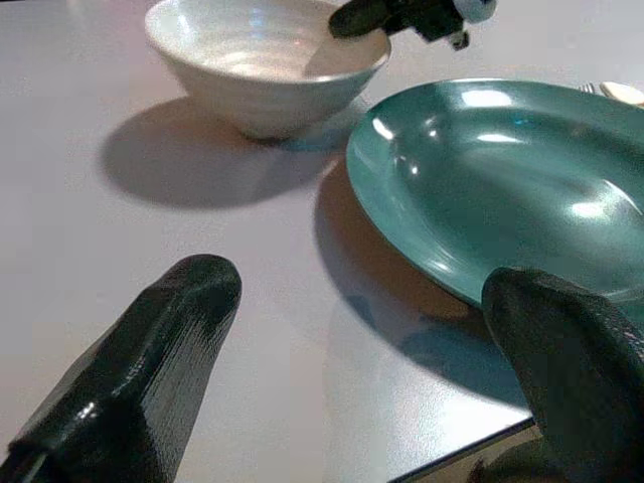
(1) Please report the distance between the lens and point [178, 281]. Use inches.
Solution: 3.1 in
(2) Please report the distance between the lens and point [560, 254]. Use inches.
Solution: 8.4 in
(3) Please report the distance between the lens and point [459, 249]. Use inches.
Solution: 8.4 in
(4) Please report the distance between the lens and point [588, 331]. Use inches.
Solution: 2.6 in
